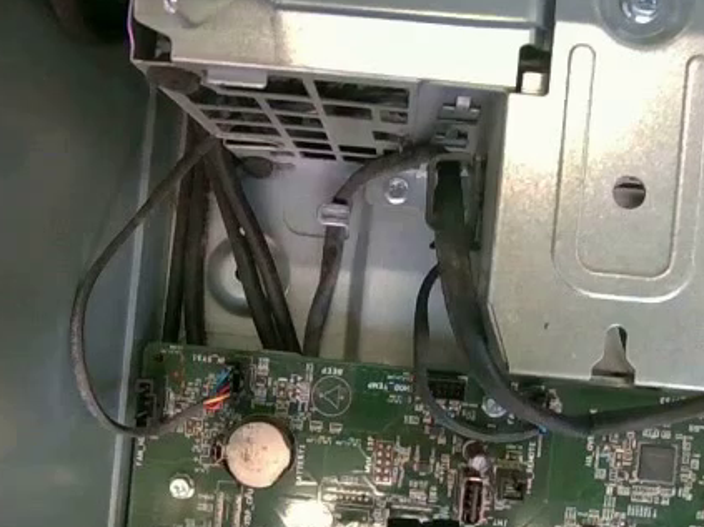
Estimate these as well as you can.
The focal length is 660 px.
Prompt: Which is closer to where the photo was taken from, point (363,152) or point (614,90)?
Response: point (614,90)

Prompt: How far away does point (676,225) sit from the point where this was shot (metres)?
Response: 0.120 metres

Prompt: How much distance separates the camera from point (308,170) (metres)?
Response: 0.224 metres

Prompt: What's the 3D distance point (676,225) to point (614,90) (metres)?
Response: 0.028 metres

Prompt: Along the camera's optical axis, how much farther is point (308,373) than point (616,143) (metres)?
Response: 0.083 metres

Prompt: Report the depth value at point (408,431). Measure in metres.
Response: 0.202 metres

